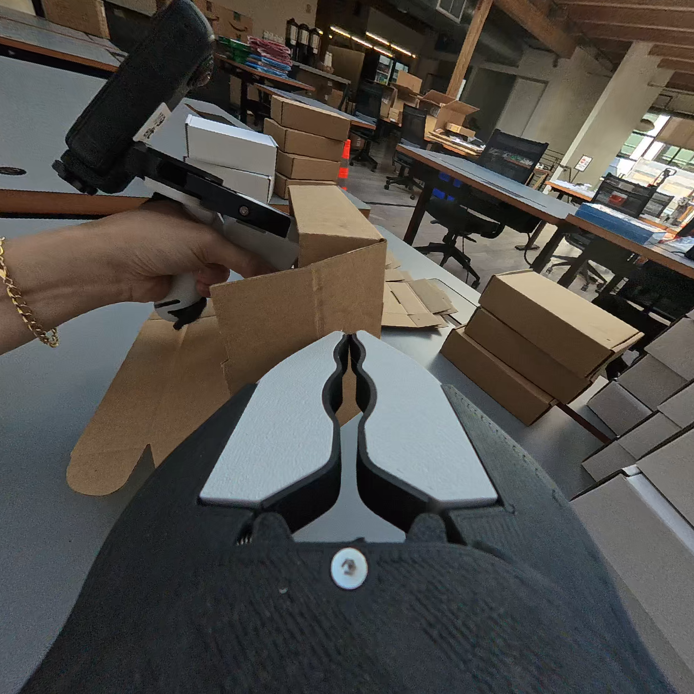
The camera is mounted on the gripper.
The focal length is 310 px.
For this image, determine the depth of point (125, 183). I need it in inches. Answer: Somewhere near 8.4 inches.
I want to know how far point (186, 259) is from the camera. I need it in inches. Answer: Its depth is about 8.6 inches.
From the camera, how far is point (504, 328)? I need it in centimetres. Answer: It's roughly 39.1 centimetres from the lens.
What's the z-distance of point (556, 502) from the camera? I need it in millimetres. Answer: It's 63 millimetres away.
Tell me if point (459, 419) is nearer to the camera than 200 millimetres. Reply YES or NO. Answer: YES
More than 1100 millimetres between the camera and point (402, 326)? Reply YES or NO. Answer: NO
